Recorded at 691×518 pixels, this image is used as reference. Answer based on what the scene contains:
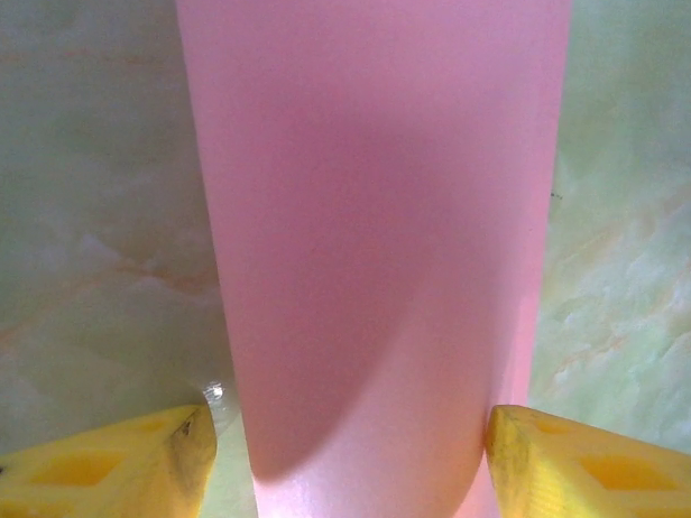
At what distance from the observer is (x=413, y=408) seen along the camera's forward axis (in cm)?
9.4

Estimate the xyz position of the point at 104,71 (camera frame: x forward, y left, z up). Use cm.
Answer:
(6.8, 3.7, 2.9)

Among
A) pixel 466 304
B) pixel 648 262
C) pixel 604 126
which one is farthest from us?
pixel 648 262

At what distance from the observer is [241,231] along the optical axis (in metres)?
0.08

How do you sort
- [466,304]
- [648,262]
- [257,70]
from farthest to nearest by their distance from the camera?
[648,262] → [466,304] → [257,70]

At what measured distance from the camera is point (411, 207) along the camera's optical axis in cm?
8.2

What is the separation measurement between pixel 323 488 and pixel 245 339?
0.04m

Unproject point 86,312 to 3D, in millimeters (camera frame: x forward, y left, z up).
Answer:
(77, 46, -9)

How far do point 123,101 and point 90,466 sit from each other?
2.36 inches

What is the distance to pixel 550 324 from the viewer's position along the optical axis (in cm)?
13.1

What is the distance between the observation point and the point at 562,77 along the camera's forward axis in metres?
0.10

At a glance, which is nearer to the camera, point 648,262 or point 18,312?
point 18,312

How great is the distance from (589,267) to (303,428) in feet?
0.31

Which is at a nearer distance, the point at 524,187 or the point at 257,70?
the point at 257,70

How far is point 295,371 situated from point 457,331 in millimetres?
35

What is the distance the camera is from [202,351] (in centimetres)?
8.8

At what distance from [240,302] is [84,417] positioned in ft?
0.12

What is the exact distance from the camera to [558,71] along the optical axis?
0.339 ft

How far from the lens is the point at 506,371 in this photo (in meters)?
0.12

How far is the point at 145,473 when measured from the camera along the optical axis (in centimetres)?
6.5

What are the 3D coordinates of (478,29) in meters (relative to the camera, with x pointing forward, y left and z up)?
(0.079, -0.024, 0.041)

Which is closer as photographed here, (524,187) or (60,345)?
(60,345)

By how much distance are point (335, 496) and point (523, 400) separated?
6.9 cm
